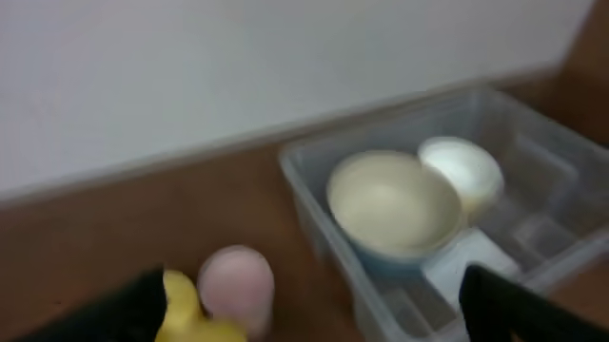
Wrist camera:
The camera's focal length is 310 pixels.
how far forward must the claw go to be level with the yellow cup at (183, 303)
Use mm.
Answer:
156
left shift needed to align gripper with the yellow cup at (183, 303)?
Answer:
Yes
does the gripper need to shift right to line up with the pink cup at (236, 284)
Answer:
No
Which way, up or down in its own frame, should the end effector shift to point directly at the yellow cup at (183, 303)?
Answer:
down
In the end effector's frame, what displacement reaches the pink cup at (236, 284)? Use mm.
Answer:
77 left / 190 down / 180 forward
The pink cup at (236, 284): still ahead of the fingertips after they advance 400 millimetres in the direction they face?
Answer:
No
